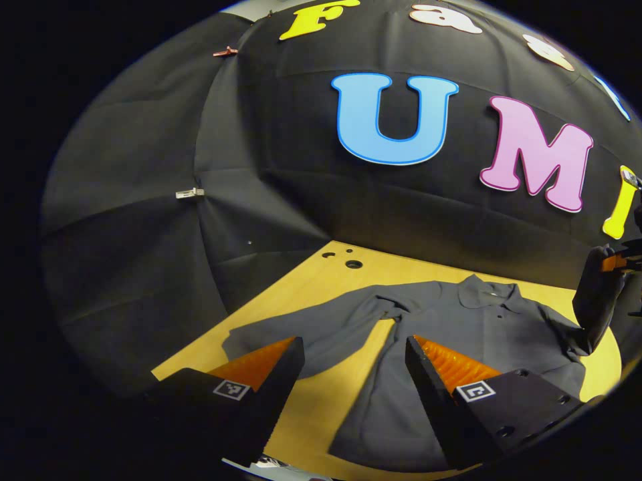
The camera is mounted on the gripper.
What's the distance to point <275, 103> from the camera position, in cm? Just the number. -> 56.2
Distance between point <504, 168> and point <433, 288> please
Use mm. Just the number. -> 412
